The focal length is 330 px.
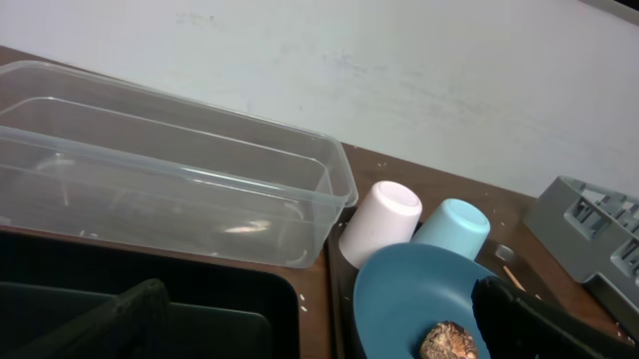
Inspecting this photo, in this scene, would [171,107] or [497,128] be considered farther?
[497,128]

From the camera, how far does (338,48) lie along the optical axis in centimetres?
54.6

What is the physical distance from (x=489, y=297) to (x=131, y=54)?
0.628m

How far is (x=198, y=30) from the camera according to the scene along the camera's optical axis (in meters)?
0.524

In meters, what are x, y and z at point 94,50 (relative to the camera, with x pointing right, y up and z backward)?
(-0.378, 0.216, -0.533)

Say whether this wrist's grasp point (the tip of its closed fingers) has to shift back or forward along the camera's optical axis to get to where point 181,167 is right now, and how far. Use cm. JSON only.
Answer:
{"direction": "forward", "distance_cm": 14.8}

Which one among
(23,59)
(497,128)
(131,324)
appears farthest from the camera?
(497,128)

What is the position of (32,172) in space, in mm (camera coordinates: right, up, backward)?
(-213, 6, -236)

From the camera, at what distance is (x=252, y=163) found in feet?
1.264

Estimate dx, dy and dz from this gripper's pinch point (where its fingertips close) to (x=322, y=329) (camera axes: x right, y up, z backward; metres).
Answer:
(0.002, -0.096, -0.185)

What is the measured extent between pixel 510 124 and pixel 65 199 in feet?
2.275

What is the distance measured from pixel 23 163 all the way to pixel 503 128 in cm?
70.2

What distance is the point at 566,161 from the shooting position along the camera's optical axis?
673mm

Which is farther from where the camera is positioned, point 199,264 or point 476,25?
point 476,25

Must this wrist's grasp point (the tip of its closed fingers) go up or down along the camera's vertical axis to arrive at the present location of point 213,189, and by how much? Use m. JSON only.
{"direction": "up", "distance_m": 0.026}

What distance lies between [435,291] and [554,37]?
0.502 m

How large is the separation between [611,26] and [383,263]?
596 millimetres

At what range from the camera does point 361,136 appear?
628 millimetres

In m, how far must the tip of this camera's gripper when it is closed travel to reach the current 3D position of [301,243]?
0.215

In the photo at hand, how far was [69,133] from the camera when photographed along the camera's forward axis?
35.1 cm

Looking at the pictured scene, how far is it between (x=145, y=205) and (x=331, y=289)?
7.23 inches

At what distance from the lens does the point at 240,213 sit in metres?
0.277

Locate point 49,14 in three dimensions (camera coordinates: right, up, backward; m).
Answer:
(-0.428, 0.261, -0.505)

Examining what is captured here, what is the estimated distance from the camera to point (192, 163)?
37.7cm

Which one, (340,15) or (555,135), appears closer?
(340,15)

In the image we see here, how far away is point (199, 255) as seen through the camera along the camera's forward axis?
30.3 cm

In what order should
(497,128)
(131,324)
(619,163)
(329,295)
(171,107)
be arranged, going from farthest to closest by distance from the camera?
(619,163)
(497,128)
(171,107)
(329,295)
(131,324)
